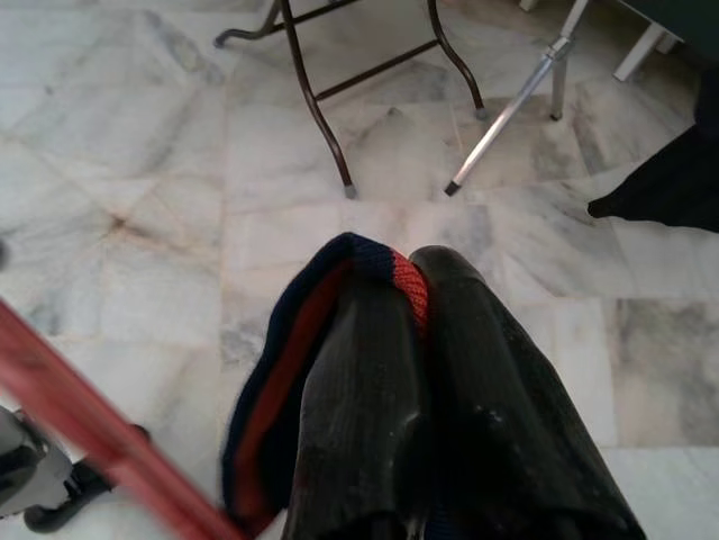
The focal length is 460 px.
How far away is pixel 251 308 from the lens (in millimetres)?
907

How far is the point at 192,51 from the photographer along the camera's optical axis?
48.27 inches

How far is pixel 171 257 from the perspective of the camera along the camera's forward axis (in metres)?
0.942

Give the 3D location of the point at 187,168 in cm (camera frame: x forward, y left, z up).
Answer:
(104.5, 39.6, 21.9)

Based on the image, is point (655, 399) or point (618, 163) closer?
point (655, 399)

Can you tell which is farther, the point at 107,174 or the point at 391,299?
the point at 107,174

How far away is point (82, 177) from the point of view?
3.311 feet

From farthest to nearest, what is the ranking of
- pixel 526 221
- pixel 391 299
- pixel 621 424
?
pixel 526 221
pixel 621 424
pixel 391 299

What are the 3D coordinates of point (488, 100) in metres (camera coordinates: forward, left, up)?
(1.272, -0.357, 0.454)

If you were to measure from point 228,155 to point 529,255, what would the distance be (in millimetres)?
731

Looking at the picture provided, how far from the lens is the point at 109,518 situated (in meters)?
0.721

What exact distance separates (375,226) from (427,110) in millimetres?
407

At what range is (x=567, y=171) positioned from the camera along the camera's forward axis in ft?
3.863

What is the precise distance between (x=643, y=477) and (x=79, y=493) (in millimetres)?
958

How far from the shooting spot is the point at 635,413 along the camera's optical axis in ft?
2.928

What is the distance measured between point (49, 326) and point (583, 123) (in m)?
1.377

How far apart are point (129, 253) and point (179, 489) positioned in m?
0.882

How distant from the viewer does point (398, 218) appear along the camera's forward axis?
1.038 metres

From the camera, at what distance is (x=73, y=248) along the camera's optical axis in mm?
933

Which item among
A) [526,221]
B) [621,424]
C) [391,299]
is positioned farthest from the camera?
[526,221]

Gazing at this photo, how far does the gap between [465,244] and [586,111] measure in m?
0.629

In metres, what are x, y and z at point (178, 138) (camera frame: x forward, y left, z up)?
(1.081, 0.431, 0.296)

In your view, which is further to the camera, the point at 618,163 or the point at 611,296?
the point at 618,163
